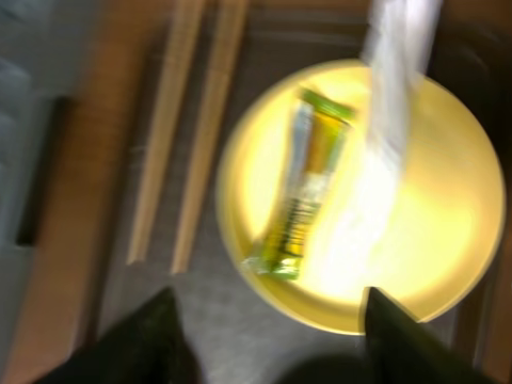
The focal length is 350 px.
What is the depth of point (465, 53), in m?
0.241
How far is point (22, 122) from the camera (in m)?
0.297
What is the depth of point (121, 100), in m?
0.316
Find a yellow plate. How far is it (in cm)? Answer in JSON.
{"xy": [430, 257], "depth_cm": 23.1}
